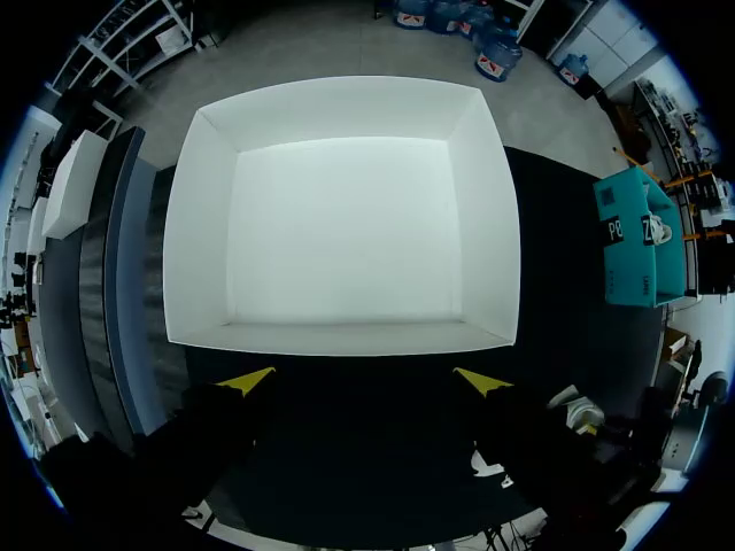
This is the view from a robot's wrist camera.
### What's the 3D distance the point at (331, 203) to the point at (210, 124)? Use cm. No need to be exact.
About 23 centimeters, straight-line.

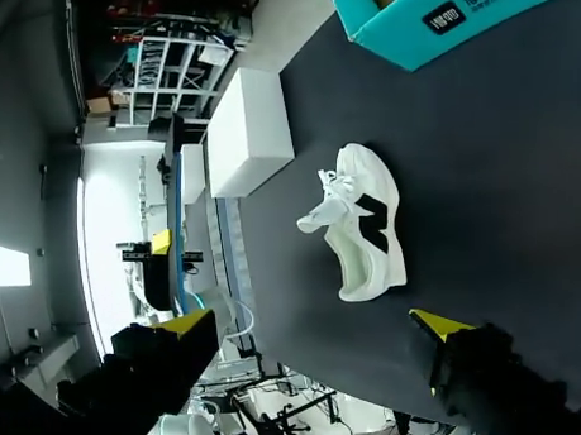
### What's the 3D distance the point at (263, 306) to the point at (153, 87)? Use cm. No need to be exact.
About 385 centimeters, straight-line.

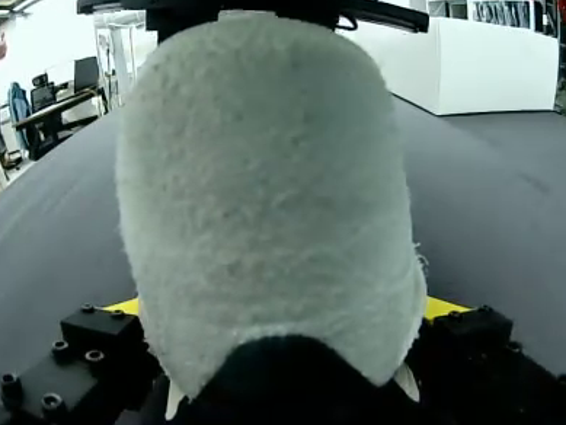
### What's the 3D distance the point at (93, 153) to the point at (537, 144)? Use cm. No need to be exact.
About 62 centimeters, straight-line.

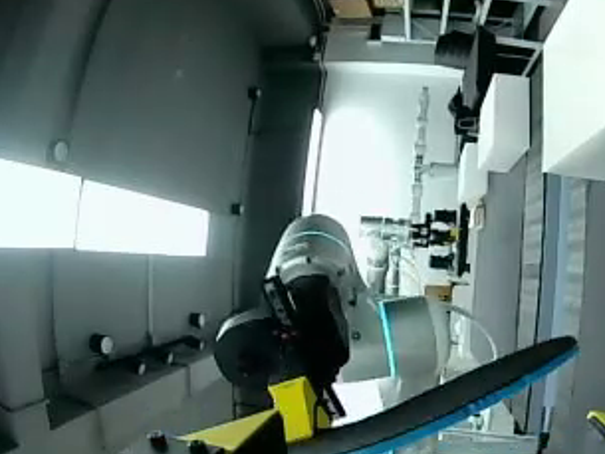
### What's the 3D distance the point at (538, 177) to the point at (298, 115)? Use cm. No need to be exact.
About 421 centimeters, straight-line.

